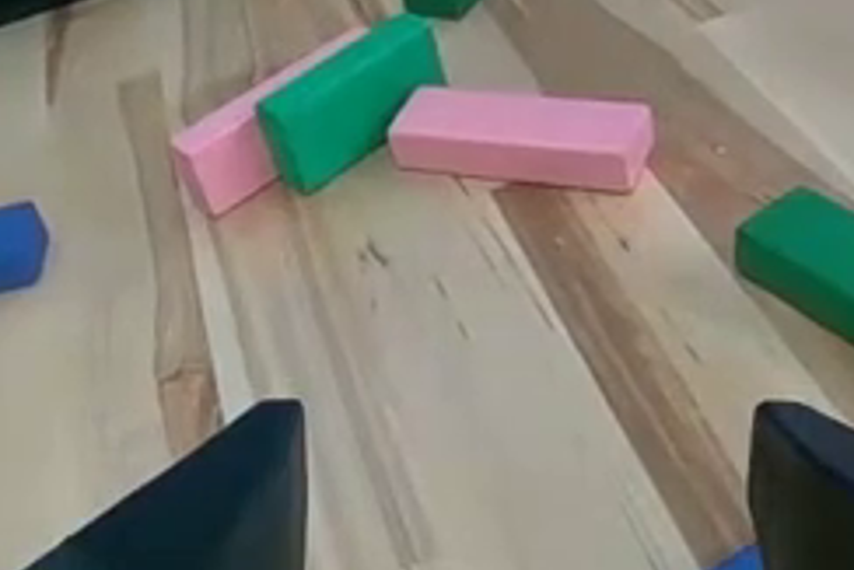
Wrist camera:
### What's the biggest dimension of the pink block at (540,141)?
I'd put the pink block at (540,141) at 76 millimetres.

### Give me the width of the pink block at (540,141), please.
Close to 26 millimetres.

